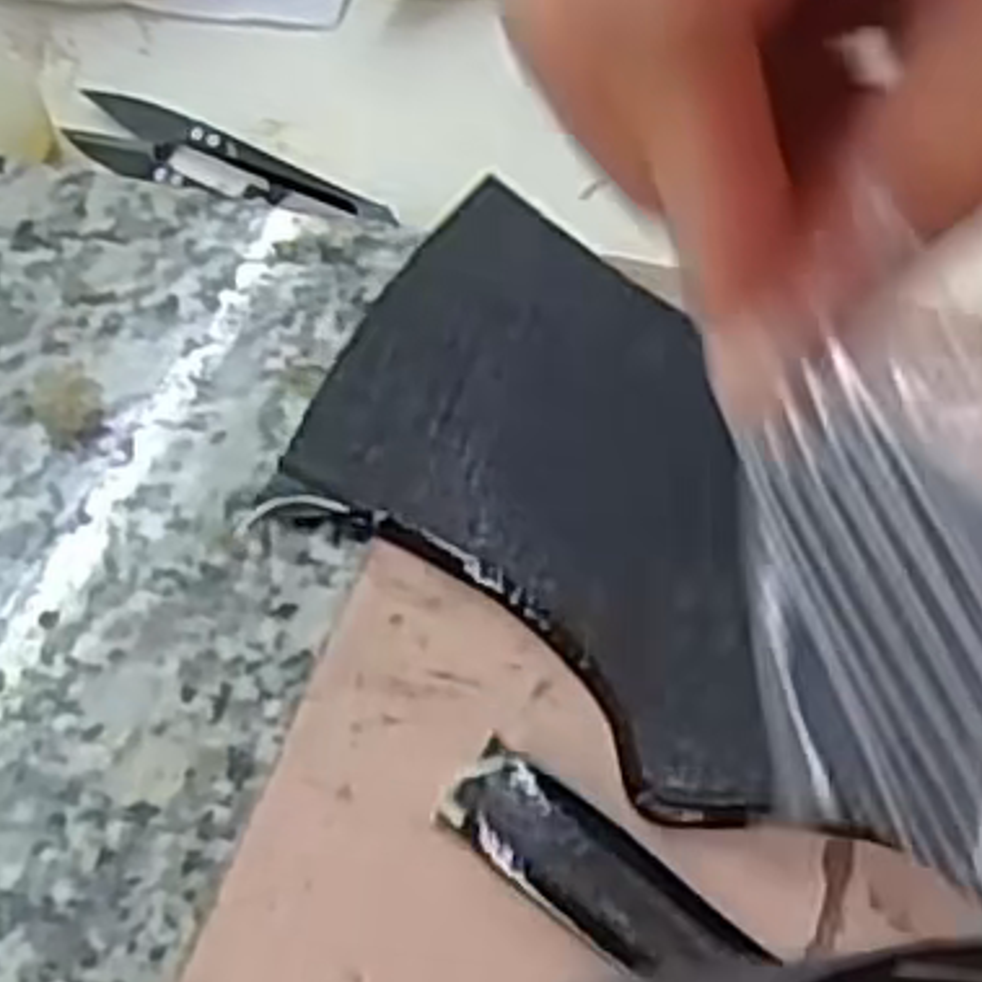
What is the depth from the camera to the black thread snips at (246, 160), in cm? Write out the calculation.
Edge pixels: (80, 95), (391, 216)
Actual size across the line of sight ≈ 8.3 cm
Size in the image = √((391 - 80)² + (216 - 95)²) = 334 px
Focal length ≈ 1590 px
Depth = focal length · actual size / size in the image = 1590 · 8.3 / 334 = 39.5 cm
